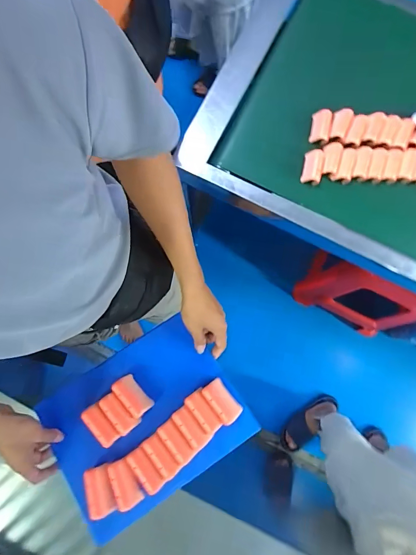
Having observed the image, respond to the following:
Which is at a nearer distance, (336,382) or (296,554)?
(296,554)

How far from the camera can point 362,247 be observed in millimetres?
792

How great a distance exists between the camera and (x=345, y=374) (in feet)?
6.34

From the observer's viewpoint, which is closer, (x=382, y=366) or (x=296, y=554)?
(x=296, y=554)

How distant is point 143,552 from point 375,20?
1401 mm

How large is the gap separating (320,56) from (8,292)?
3.633ft

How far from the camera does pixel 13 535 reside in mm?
637

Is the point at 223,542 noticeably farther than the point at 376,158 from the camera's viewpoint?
No

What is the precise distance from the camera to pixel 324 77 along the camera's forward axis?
1024 mm

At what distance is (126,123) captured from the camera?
303mm

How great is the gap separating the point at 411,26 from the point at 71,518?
1.42 m

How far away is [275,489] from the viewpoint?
4.212 ft

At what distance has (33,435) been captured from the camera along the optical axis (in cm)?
56.4

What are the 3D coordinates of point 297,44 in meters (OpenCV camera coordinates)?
(0.262, -0.681, 0.991)

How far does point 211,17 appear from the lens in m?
1.20

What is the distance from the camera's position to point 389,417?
5.685 feet

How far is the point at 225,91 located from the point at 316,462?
1361 mm

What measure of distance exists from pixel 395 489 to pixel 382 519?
3.11 inches

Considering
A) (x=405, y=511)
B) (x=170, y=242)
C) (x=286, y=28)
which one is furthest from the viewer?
(x=286, y=28)

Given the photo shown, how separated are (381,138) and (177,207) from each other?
594 mm

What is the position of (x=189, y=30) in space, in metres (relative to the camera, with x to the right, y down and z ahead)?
(-0.068, -0.925, 1.273)

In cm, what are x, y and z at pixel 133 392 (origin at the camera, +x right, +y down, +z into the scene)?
(-13.8, 21.3, 62.8)

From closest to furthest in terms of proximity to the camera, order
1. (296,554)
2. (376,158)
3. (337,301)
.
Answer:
(296,554), (376,158), (337,301)
